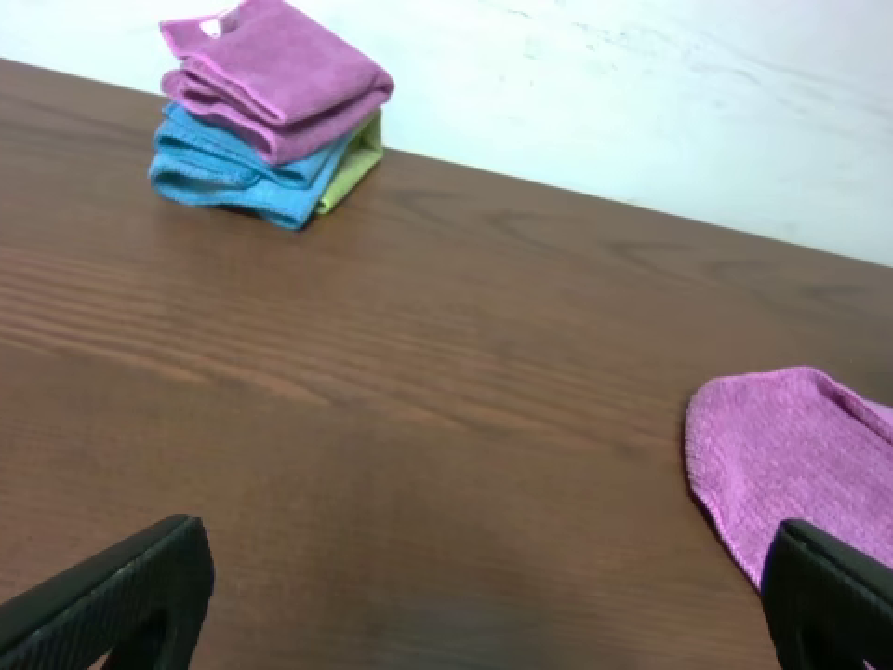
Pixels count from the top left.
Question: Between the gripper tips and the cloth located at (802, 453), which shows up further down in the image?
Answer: the gripper tips

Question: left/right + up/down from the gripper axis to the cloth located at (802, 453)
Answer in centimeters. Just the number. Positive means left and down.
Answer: (-20.0, 15.8)

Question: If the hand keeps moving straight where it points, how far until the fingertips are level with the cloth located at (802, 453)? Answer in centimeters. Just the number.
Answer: 23.5

